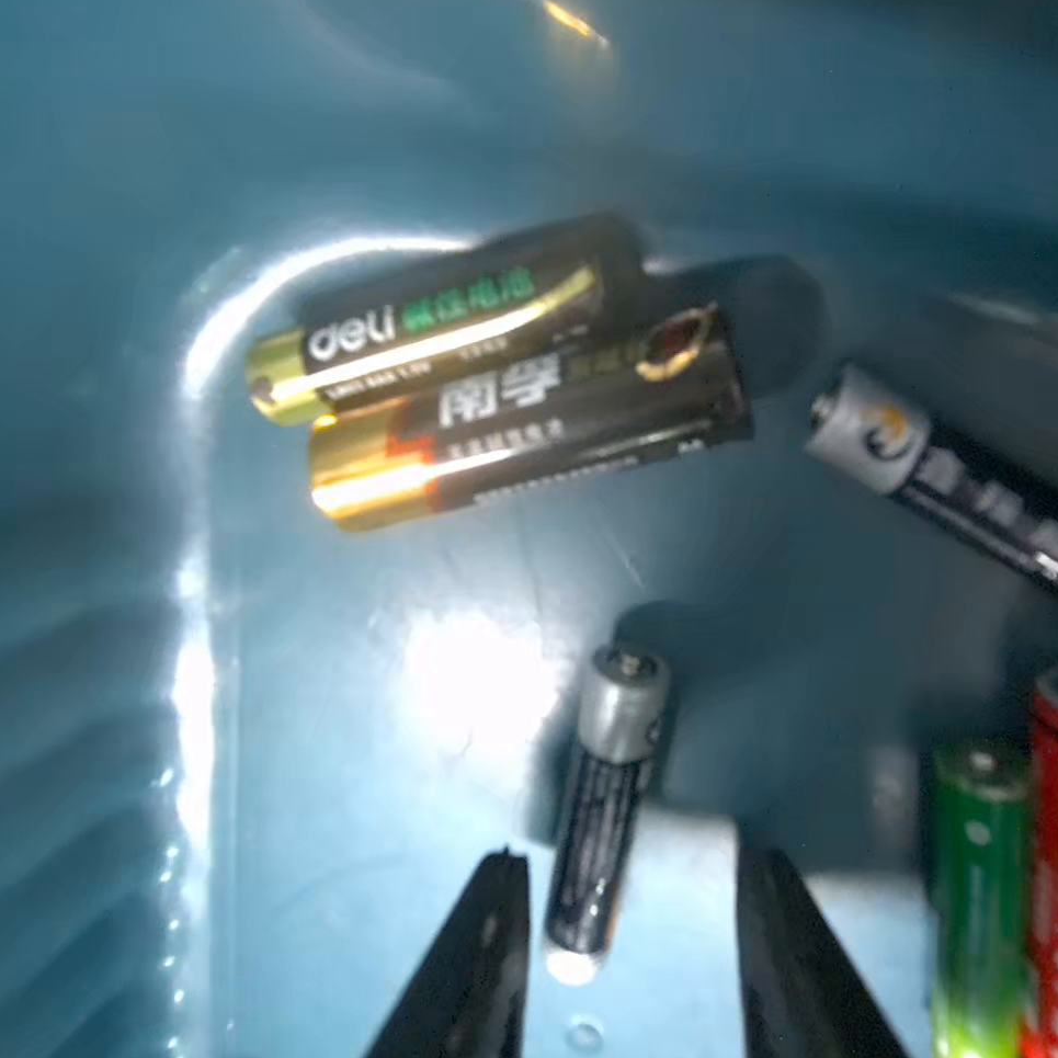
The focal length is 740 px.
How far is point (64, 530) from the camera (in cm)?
8.5
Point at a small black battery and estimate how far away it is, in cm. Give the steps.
Pixel: (607, 799)
Opposite edges: (564, 983), (631, 649)
Size in the image = √((631 - 564)² + (983 - 649)²) = 341 px
True size ≈ 4.8 cm
Depth = focal length × true size / size in the image = 740 × 4.8 / 341 = 10.4 cm
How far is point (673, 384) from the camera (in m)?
0.075
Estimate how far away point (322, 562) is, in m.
0.099
